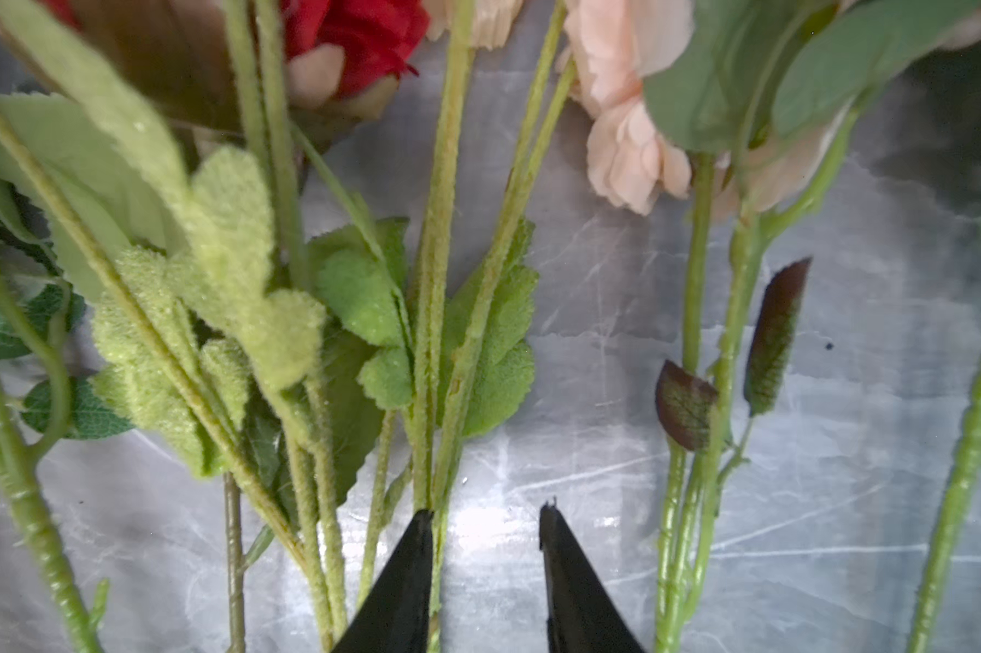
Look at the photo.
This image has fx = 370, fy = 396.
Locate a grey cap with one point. The camera can't see the grey cap from here.
